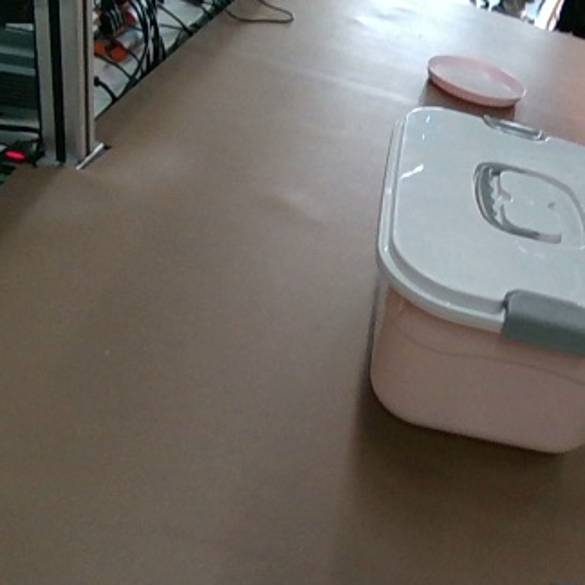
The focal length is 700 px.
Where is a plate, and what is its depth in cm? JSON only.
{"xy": [473, 80], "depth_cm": 124.4}
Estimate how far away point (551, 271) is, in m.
0.495
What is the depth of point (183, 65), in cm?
101.3
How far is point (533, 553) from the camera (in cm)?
50.3
